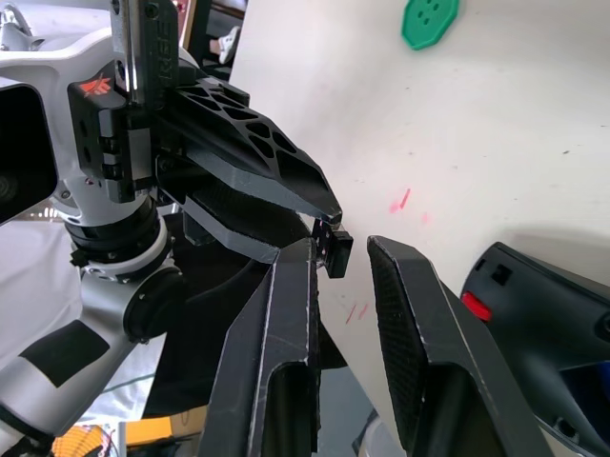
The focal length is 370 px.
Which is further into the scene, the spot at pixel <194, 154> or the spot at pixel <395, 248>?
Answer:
spot at pixel <194, 154>
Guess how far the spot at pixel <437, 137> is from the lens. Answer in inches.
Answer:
9
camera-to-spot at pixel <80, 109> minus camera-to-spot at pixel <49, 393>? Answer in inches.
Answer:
-5
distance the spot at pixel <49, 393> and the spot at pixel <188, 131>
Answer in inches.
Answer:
9
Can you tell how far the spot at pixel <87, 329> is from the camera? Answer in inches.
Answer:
11
